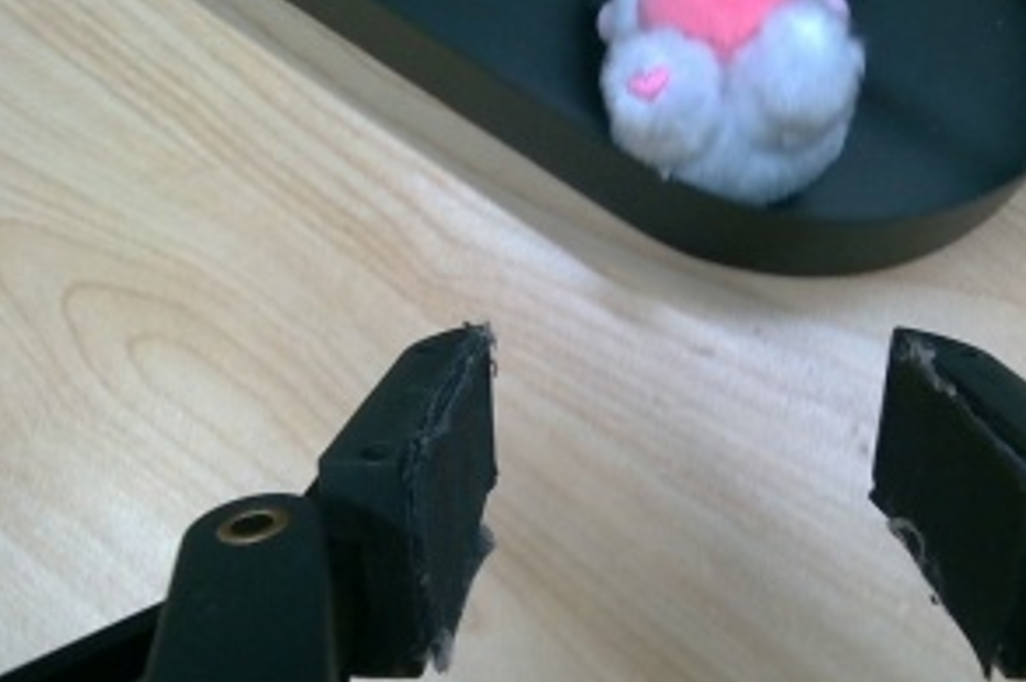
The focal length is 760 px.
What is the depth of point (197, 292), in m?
0.178
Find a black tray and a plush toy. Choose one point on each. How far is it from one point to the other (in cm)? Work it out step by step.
Black tray: at (989, 15), depth ~ 20.7 cm
Plush toy: at (733, 71), depth ~ 14.5 cm
Offset across the image ~ 8.9 cm
Depth offset = 20.7 - 14.5 = 6.2 cm
Straight-line distance = sqrt(offset across the image**2 + depth offset**2) = sqrt(8.9**2 + 6.2**2) = 10.8 cm
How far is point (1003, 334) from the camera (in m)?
0.181
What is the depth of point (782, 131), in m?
0.148
